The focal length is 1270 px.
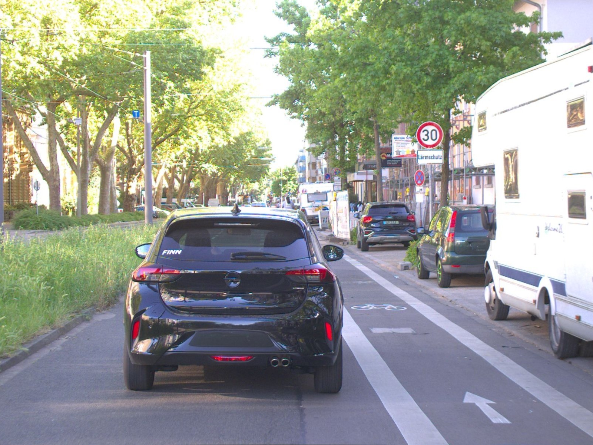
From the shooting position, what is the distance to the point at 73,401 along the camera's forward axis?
32.6 ft

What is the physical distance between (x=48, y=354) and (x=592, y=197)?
556 centimetres

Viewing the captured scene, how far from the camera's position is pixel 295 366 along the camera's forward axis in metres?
8.90

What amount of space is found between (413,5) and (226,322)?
20.1 meters

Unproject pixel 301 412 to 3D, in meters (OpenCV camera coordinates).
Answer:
(0.03, 1.41, 9.50)

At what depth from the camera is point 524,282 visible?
14.0m

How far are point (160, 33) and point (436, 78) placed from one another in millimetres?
49163

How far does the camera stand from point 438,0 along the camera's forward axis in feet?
93.7

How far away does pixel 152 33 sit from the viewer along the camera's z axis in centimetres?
7462

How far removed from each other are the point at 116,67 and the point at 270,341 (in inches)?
2738

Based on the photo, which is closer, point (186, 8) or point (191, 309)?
point (191, 309)

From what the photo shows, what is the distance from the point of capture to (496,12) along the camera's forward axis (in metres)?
29.0

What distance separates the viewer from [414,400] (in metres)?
10.5

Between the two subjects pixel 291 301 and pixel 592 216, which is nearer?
pixel 291 301

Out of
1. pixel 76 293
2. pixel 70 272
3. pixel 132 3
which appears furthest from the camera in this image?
pixel 132 3

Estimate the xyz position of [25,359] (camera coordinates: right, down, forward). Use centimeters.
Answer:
(-251, 126, 1172)

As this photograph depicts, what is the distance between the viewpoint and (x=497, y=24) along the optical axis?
27.3 meters

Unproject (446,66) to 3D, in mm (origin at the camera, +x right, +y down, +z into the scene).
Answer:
(3250, -3350, 27590)

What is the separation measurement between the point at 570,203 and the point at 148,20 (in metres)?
69.9

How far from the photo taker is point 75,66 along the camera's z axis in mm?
75200

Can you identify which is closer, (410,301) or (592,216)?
(592,216)

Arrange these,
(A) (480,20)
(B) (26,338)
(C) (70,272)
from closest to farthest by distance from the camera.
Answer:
(B) (26,338)
(C) (70,272)
(A) (480,20)

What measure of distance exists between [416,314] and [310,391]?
29.7 ft
